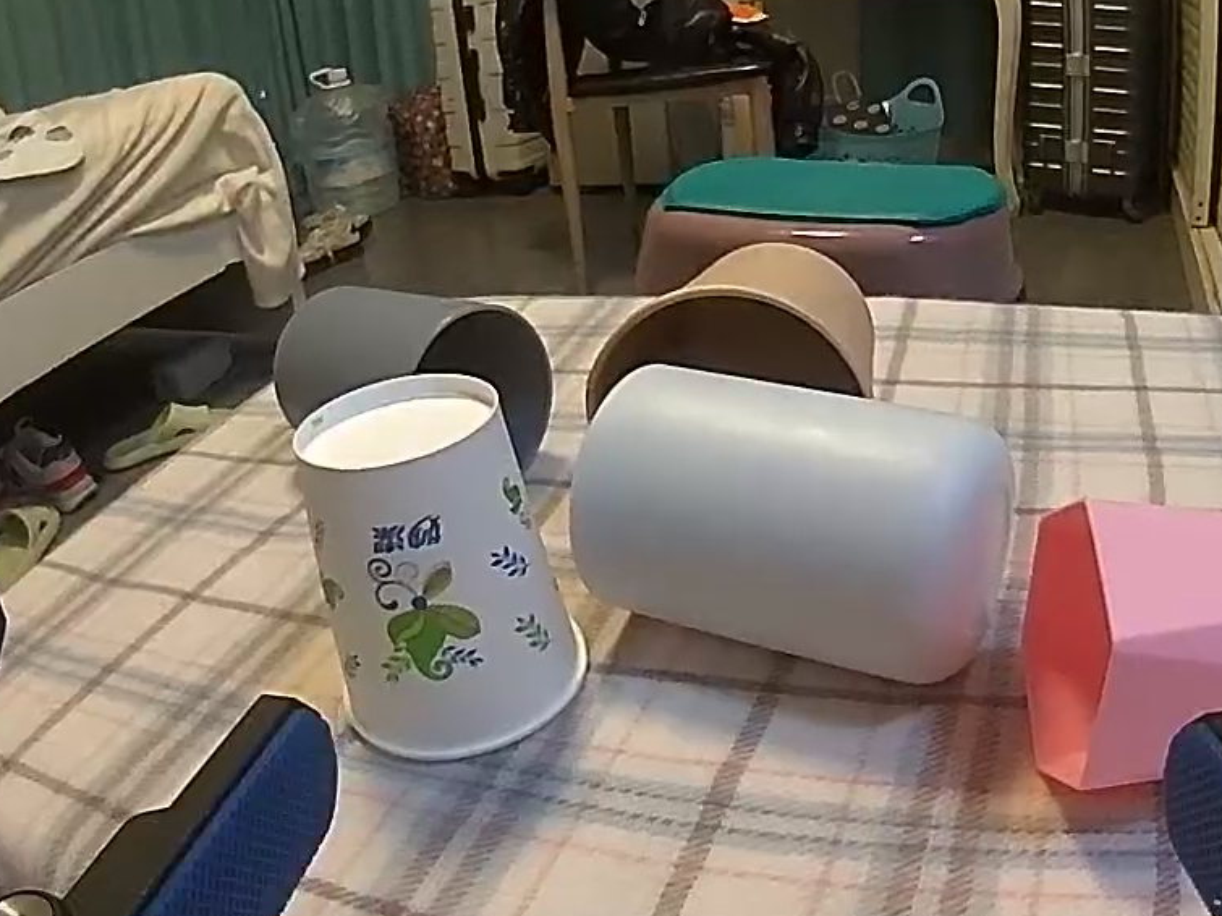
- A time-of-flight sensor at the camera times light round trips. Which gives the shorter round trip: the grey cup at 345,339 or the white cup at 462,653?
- the white cup
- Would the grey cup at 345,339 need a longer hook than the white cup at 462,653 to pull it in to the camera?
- yes
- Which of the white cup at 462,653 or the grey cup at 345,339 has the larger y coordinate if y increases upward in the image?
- the grey cup
